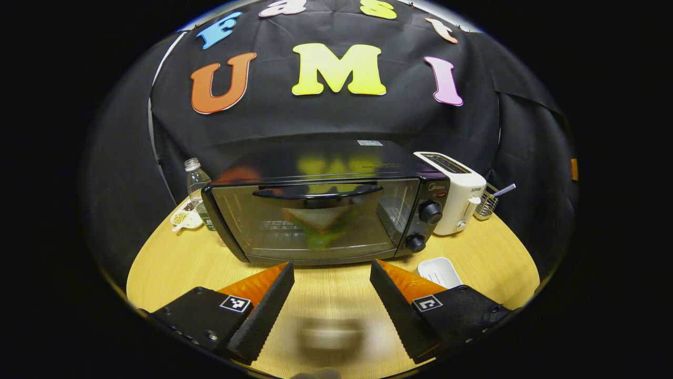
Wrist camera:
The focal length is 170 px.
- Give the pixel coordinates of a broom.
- I don't see any broom in this image.
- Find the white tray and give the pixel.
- <438, 270>
